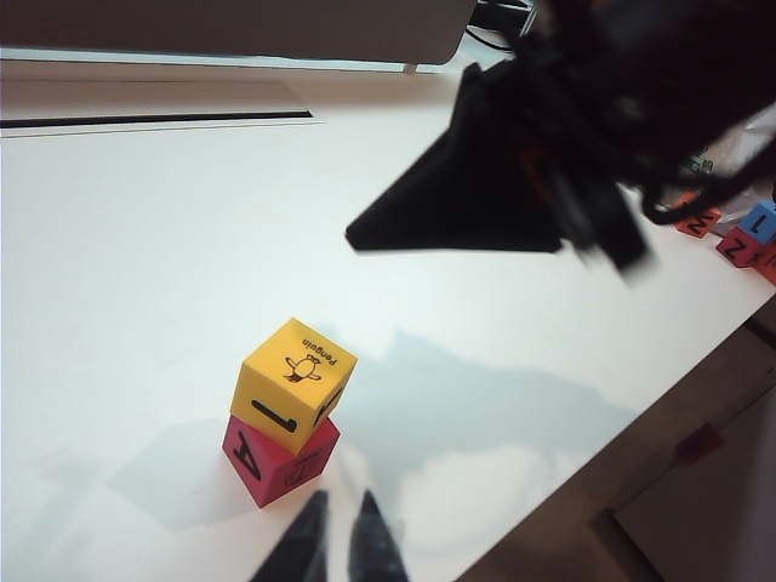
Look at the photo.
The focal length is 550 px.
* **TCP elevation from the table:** 261 millimeters
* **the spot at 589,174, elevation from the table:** 280 millimeters
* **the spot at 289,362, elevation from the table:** 98 millimeters
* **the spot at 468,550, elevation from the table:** 0 millimeters
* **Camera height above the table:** 350 millimeters
